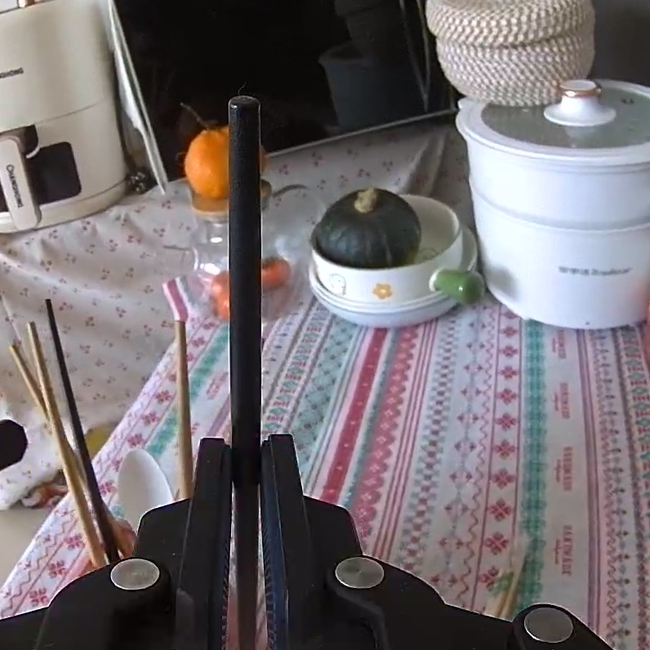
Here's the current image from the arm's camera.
Where would you grab the white pot at <572, 180>, its left or right side, to pull it in toward the middle of the image? Answer: left
Looking at a transparency of this image from its reverse side, is the white pot at <572, 180> to the left or right? Answer: left
